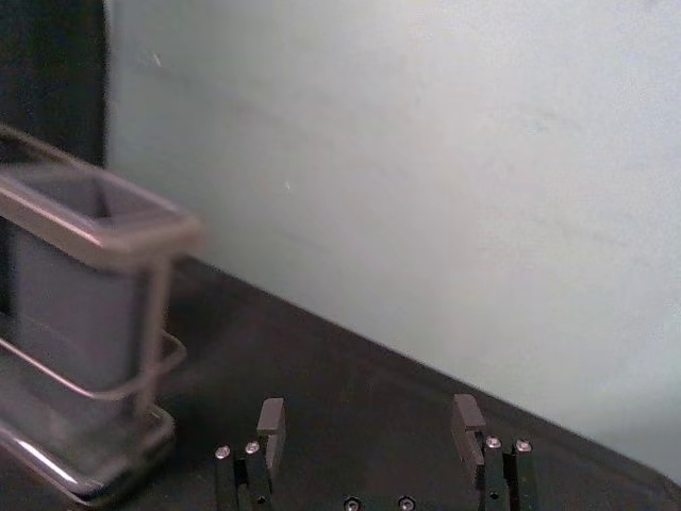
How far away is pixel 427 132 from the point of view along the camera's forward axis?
26.17 inches

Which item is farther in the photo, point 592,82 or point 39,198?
point 592,82

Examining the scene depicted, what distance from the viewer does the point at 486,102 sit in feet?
2.045

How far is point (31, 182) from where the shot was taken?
19.5cm

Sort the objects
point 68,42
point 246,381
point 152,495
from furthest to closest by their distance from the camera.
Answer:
point 68,42 → point 246,381 → point 152,495

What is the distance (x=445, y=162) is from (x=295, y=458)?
1.681 feet

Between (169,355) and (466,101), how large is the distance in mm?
540

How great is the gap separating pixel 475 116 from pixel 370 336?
43.1 cm

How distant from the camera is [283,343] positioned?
0.408 m

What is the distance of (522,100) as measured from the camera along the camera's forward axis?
60.6 cm

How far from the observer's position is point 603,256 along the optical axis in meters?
0.629

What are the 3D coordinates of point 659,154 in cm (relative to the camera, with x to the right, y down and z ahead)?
(43.7, -13.9, 56.8)

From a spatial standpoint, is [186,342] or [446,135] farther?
[446,135]

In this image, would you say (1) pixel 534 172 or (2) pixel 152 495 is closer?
(2) pixel 152 495

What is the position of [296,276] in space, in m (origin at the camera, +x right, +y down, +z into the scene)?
(-0.085, 0.039, 0.824)

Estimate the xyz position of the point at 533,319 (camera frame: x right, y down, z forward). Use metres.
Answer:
(0.323, 0.106, 0.694)

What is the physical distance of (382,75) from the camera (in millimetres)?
663

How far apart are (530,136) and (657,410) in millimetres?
485

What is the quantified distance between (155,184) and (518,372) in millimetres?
796

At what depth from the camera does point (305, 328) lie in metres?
0.442

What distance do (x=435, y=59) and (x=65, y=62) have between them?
26.45 inches

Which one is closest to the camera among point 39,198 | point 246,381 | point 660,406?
point 39,198

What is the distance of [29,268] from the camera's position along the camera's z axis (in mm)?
199
